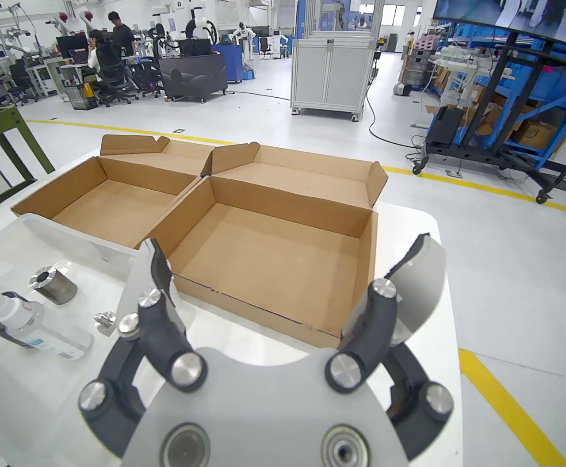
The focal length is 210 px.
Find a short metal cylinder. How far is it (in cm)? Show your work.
Location: (53, 285)
Opposite edges: (45, 297), (62, 273)
Span in the image = sqrt((62 - 45)^2 + (297 - 273)^2) = 29 px
Actual span ≈ 4.1 cm
Distance from the camera = focal length * actual span / span in the image = 210 * 4.1 / 29 = 29.7 cm
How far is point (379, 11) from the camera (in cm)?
181.2
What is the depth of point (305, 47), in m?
2.17
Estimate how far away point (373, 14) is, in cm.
184.9
